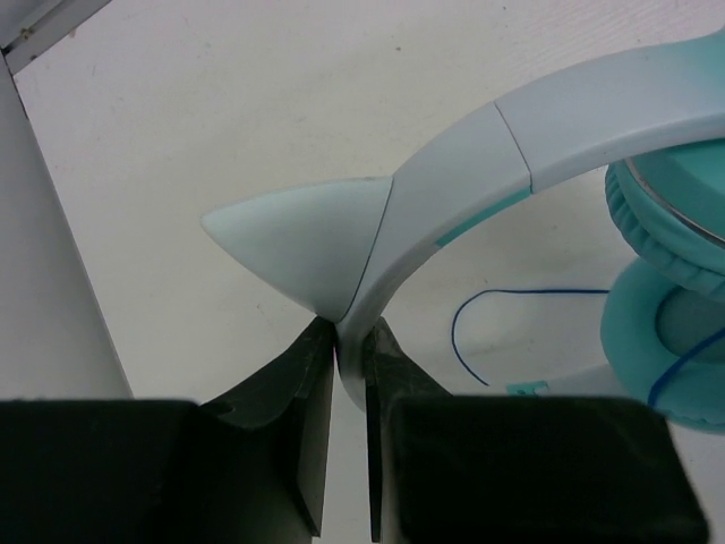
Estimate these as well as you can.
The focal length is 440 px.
- Give me the range from the camera to pixel x=27, y=256. Tell me briefly.
- Somewhere near 50.2 cm.
- Which is farther out, pixel x=492, y=60 or pixel x=87, y=108? Tell me briefly.
- Looks like pixel x=87, y=108.
- Tell me the distance from the viewpoint to pixel x=363, y=430. Tell me briefly.
- Around 37.2 cm.
- Checking: how far is pixel x=34, y=61 from my camera right now? Tell me briefly.
- Somewhere near 43.3 cm.
- Along the viewing direction, how far away is pixel x=51, y=186? Tell me briefly.
- About 46.9 cm from the camera.
- Give me the range from the camera to pixel x=565, y=39. Tell me briefly.
- 28.8 cm or so.
- Give the 3D distance separating pixel x=565, y=39 and pixel x=363, y=430. Answer in a sentence.
- I get 32.6 cm.
